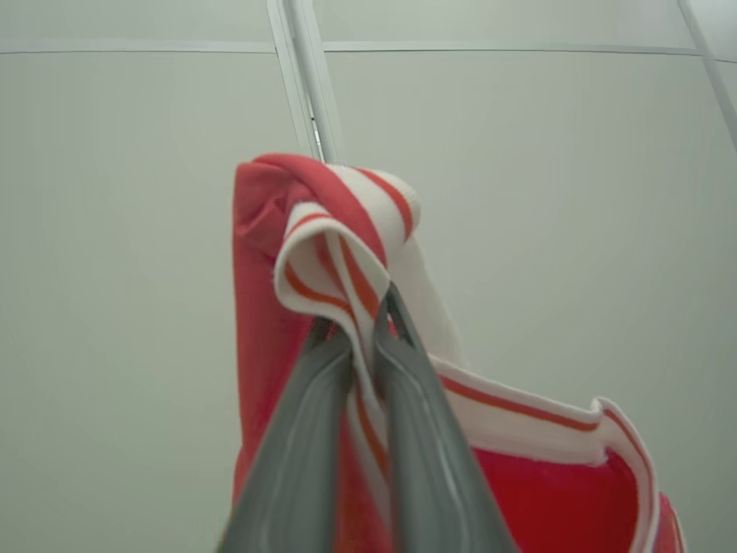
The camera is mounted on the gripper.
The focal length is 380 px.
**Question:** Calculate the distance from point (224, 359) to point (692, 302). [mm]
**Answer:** approximately 869 mm

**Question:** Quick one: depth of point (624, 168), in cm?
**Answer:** approximately 72.1 cm

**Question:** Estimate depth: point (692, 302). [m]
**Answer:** approximately 0.725 m

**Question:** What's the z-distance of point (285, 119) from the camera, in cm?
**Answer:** approximately 55.9 cm

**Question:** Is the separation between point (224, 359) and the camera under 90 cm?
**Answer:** yep

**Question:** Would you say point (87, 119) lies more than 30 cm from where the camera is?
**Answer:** yep

